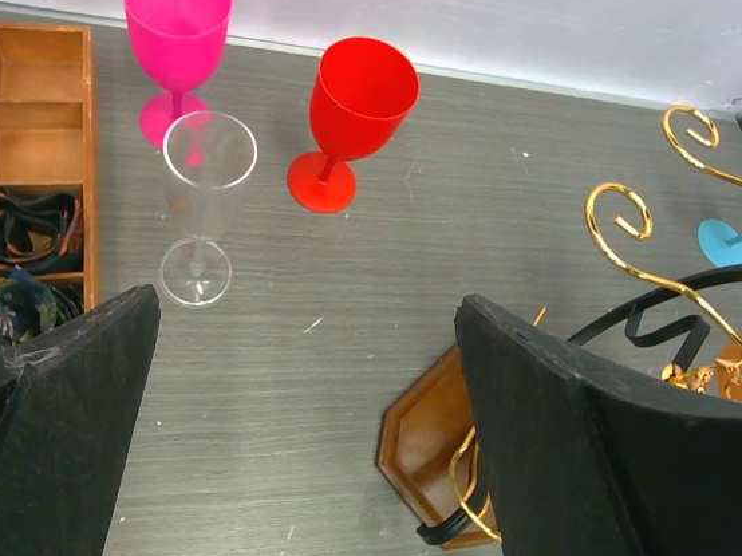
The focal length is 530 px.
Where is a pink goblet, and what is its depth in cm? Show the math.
Location: (177, 3)
Endpoints: (135, 55), (224, 42)
Span in pixels = √((224 - 135)² + (55 - 42)²) = 90 px
Physical span ≈ 7.2 cm
Depth = focal length · physical span / span in pixels = 530 · 7.2 / 90 = 42.4 cm
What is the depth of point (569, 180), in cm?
65.1
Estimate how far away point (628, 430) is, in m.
0.070
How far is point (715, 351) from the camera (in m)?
0.599
